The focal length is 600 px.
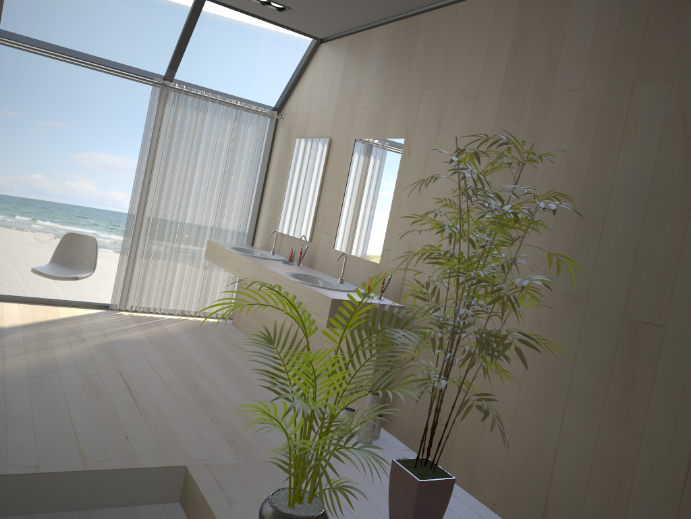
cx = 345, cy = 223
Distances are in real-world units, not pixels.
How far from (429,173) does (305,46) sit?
42.3 feet

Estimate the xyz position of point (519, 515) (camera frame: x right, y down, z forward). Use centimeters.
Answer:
(81, 135, 278)

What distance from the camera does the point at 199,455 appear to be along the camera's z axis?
2869 millimetres

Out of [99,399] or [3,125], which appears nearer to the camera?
[99,399]

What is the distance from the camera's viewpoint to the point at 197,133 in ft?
18.1

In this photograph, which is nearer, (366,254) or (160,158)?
(366,254)

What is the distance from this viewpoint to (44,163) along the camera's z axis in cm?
1412

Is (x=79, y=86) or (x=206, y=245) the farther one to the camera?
(x=79, y=86)

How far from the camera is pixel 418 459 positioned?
254 cm

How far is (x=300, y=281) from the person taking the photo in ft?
12.7

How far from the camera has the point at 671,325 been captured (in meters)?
2.32

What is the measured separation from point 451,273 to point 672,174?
3.21ft

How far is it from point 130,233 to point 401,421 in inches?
118

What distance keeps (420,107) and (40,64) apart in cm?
1280

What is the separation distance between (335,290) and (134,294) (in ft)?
7.82

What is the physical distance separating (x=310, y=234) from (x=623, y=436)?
9.83ft

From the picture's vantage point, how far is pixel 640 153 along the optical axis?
2.55 metres

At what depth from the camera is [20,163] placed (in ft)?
45.6

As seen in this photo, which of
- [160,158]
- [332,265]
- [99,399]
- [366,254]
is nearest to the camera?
[99,399]

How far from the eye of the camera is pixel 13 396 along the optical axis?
312 cm

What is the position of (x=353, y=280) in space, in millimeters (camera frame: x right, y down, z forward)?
(61, 406, 4300)

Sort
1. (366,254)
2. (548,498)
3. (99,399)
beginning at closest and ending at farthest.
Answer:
(548,498), (99,399), (366,254)

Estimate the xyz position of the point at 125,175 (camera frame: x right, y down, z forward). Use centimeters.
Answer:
(-548, -120, 1485)
